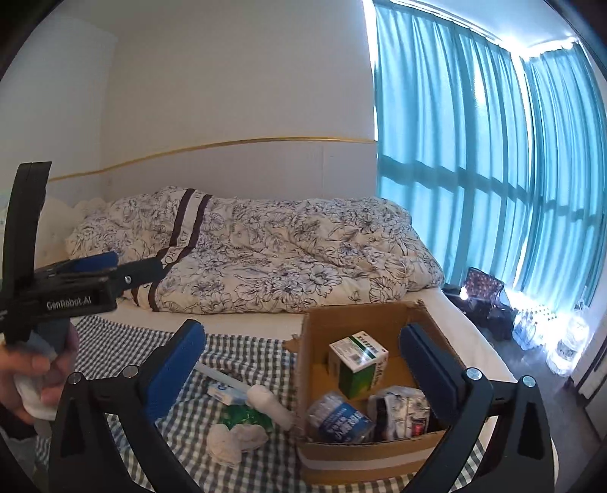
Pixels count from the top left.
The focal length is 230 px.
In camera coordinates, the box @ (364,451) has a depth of 15.9cm.
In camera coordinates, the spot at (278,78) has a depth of 108.4cm.
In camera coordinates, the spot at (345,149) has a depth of 122.6cm.
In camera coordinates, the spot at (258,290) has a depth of 63.8cm.
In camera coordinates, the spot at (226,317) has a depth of 63.2cm.
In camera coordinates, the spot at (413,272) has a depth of 62.0cm.
